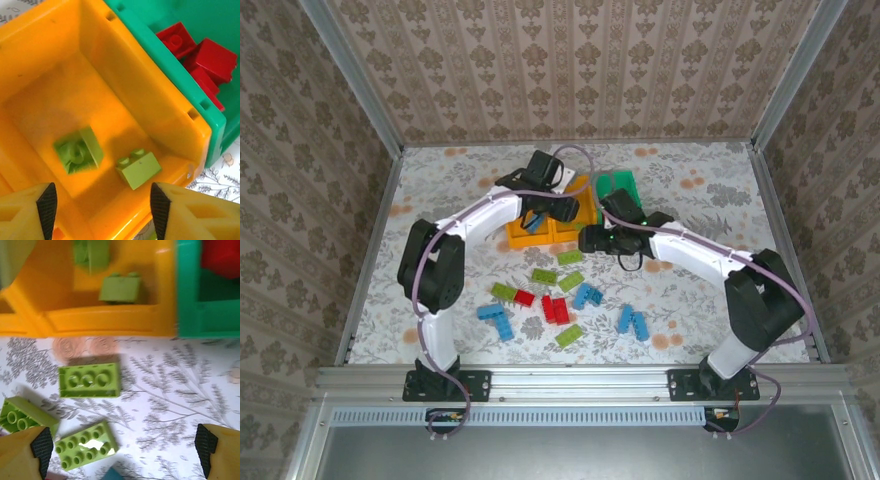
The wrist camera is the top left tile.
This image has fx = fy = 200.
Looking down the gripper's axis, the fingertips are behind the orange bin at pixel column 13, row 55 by 8 centimeters.
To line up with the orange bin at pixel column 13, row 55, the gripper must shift left.
